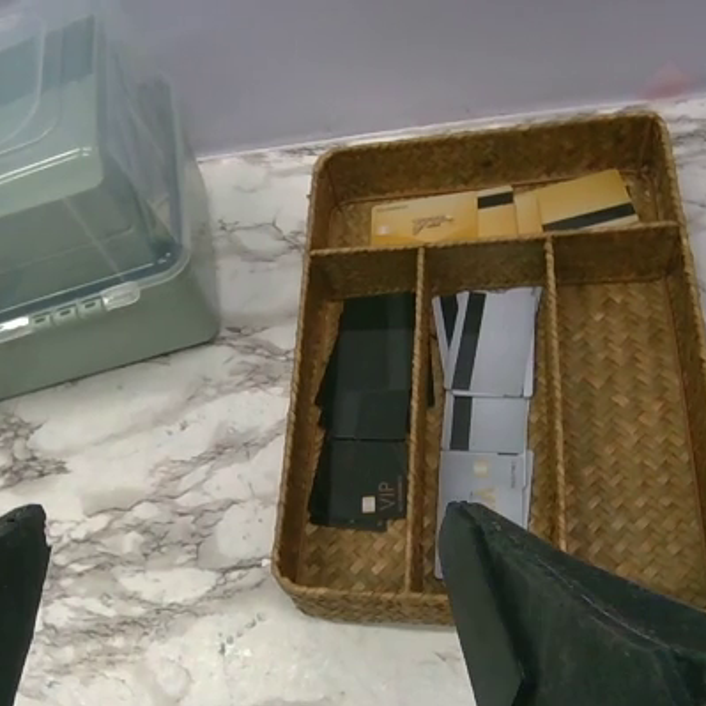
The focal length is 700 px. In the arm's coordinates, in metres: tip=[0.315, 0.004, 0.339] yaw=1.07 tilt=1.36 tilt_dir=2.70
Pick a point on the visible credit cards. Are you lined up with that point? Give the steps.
Visible credit cards: at (485, 345)
Going straight down, the gripper lands at: (410, 695)
Error right in the image ~ 0.079 m
Error up in the image ~ 0.235 m
Image right, in the arm's axes = (cos(yaw), sin(yaw)) = (cos(1.07), sin(1.07)) = (0.480, 0.877)
Image up, in the arm's axes = (-sin(yaw), cos(yaw)) = (-0.877, 0.480)
Move = error right * image right + error up * image up = 0.079 * (0.480, 0.877) + 0.235 * (-0.877, 0.480) = (-0.168, 0.182) m
Target = tip + move = (0.315, 0.004) + (-0.168, 0.182) = (0.147, 0.186) m
Length of the move = sqrt((-0.168)**2 + 0.182**2) = 0.248 m
Lined up (within 0.02 m)? 0.248 >= 0.02, so no
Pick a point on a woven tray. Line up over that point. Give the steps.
Woven tray: at (623, 407)
Going straight down, the gripper lands at: (410, 695)
Error right in the image ~ 0.160 m
Error up in the image ~ 0.173 m
Image right, in the arm's axes = (cos(yaw), sin(yaw)) = (cos(1.07), sin(1.07)) = (0.480, 0.877)
Image up, in the arm's axes = (-sin(yaw), cos(yaw)) = (-0.877, 0.480)
Move = error right * image right + error up * image up = 0.160 * (0.480, 0.877) + 0.173 * (-0.877, 0.480) = (-0.075, 0.223) m
Target = tip + move = (0.315, 0.004) + (-0.075, 0.223) = (0.240, 0.227) m
Length of the move = sqrt((-0.075)**2 + 0.223**2) = 0.235 m
Already lined up (within 0.02 m)? 0.235 >= 0.02, so no
